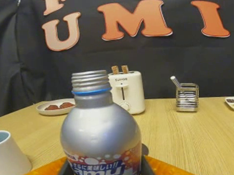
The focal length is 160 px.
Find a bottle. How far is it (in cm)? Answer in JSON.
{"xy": [101, 141], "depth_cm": 10.4}
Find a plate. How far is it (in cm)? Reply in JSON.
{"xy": [44, 112], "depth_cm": 62.0}
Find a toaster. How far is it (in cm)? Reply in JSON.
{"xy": [128, 91], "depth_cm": 52.0}
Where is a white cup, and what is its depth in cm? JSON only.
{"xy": [0, 155], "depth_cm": 19.9}
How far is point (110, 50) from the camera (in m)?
0.811
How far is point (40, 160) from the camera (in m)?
0.287
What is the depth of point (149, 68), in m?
0.766
